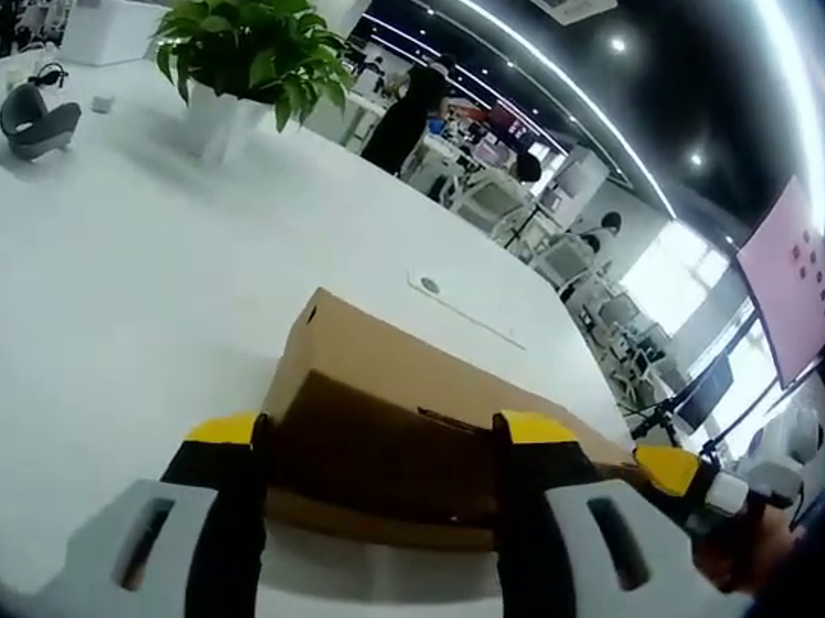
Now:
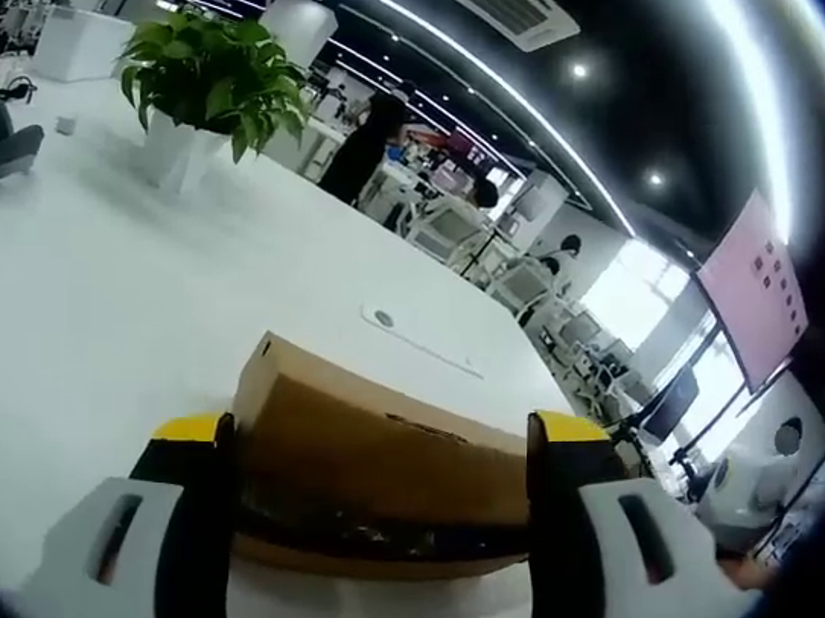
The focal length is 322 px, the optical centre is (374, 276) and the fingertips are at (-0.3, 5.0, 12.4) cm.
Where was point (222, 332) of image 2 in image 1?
[269, 294]
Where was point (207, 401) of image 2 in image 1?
[253, 362]
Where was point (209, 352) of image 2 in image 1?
[255, 314]
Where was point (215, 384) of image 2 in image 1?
[263, 343]
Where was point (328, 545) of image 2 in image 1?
[363, 509]
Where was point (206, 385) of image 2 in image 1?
[252, 347]
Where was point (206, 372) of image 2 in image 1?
[252, 333]
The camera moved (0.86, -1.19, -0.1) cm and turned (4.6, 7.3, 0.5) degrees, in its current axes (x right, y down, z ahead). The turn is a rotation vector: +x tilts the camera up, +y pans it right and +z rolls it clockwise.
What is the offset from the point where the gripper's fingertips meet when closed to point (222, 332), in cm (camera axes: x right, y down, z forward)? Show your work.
In image 1: (269, 294)
Lens distortion: small
Without the rotation = (269, 294) rotated by (-4.6, -7.3, -0.5) degrees = (221, 323)
Parallax in y = 323 - 332 = -9 px, too small to triangulate
Depth by eye: about 31.8 cm
Right of the camera: about -16.4 cm
Down from the camera: about 6.1 cm
Offset = (right, down, depth) - fingertips = (-16.4, 6.1, 31.8) - (-0.3, 5.0, 12.4) = (-16.1, 1.1, 19.4) cm
Between the fingers? no
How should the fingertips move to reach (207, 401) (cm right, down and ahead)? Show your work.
In image 1: (253, 362)
Lens distortion: too large to triangulate
Depth by eye: about 24.1 cm
Right of the camera: about -14.7 cm
Down from the camera: about 11.0 cm
Offset = (right, down, depth) - fingertips = (-14.7, 11.0, 24.1) - (-0.3, 5.0, 12.4) = (-14.4, 6.0, 11.7) cm
Between the fingers? no
